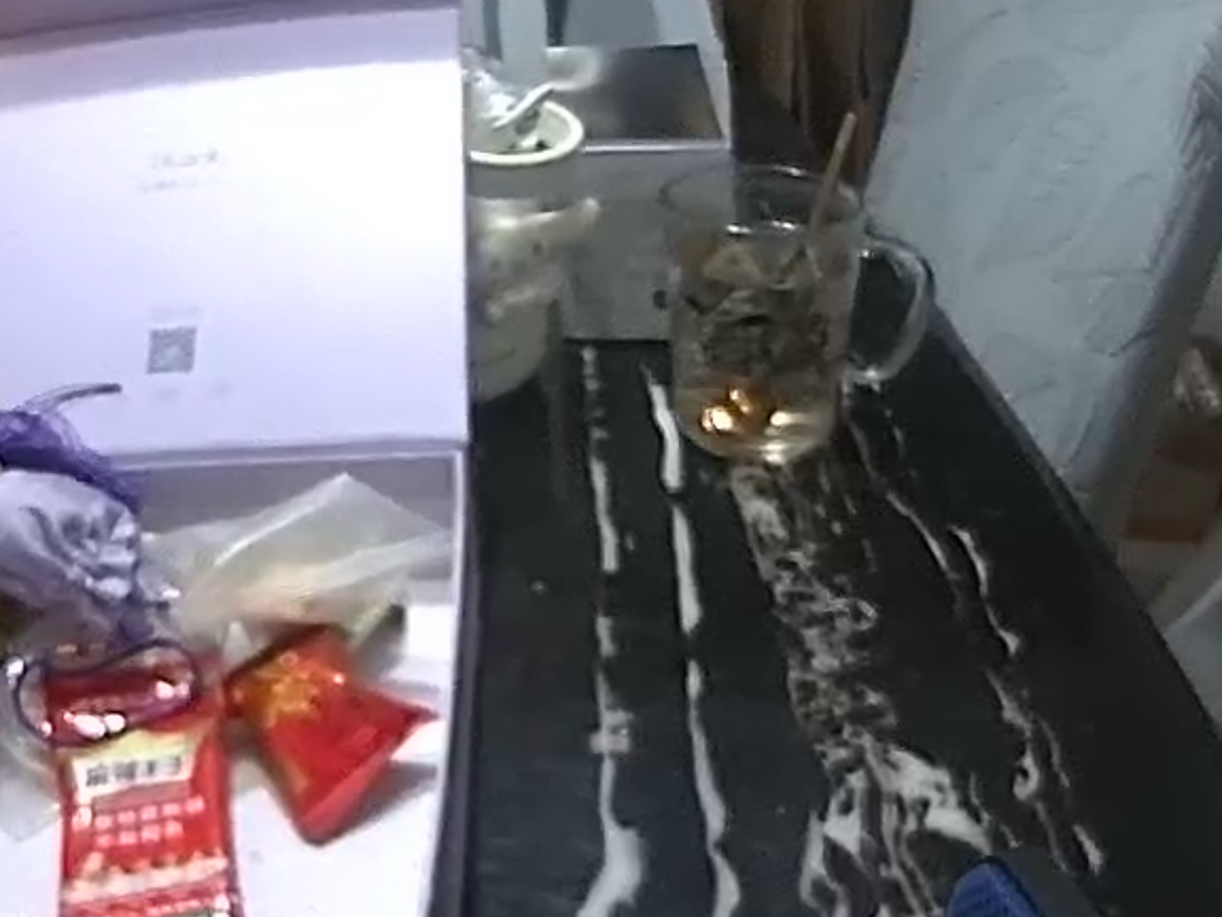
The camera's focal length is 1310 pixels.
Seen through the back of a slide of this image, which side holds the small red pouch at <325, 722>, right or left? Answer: Right.
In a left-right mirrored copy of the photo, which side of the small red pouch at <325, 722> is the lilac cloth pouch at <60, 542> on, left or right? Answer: Right.
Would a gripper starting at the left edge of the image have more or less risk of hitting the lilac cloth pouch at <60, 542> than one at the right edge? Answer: More.
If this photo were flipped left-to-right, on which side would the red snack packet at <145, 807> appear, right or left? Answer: Right.
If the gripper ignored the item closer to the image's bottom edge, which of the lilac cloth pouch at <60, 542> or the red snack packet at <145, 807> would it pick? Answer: The lilac cloth pouch.
